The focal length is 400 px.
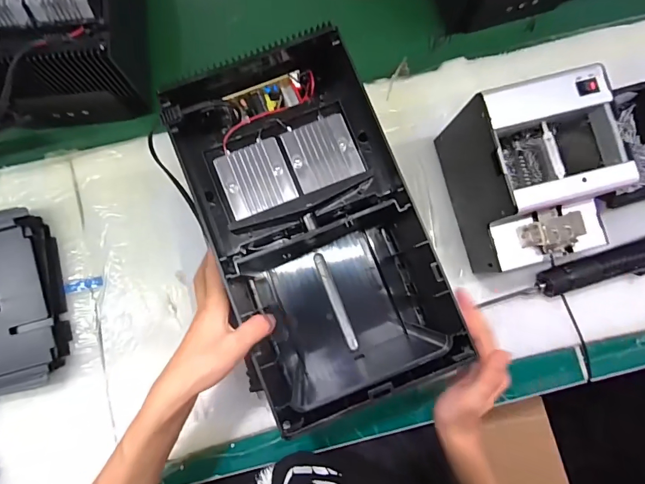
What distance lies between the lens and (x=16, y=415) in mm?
461

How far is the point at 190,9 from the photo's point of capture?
21.88 inches

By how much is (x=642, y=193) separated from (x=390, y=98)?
1.099 ft

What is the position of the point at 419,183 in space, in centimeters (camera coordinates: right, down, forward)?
(12.6, -7.6, 51.9)

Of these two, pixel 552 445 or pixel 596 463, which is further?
pixel 596 463

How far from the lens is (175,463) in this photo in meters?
0.474

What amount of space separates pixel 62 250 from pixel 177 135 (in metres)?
0.245

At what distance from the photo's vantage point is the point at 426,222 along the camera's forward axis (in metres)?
0.518

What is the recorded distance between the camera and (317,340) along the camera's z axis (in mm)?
490

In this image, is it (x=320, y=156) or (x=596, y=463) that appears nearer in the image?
(x=320, y=156)

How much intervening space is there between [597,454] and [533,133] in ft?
2.854

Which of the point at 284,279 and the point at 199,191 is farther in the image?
the point at 284,279

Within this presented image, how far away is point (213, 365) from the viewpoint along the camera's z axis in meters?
0.335

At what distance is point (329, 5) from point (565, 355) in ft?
1.897

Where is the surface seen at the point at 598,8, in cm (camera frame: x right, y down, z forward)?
(64.6, -54.4, 94.3)

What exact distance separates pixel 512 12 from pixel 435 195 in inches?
10.88

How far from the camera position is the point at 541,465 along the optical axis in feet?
2.591

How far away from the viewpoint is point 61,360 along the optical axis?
1.524 ft

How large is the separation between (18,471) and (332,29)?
1.983 feet

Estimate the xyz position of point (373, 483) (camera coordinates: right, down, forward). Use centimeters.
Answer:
(5.2, 24.4, 40.1)

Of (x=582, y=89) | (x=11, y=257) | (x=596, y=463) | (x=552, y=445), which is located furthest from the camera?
(x=596, y=463)

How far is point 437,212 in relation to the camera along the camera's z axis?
515 mm

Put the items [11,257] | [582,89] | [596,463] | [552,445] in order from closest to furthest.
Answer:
[582,89] → [11,257] → [552,445] → [596,463]
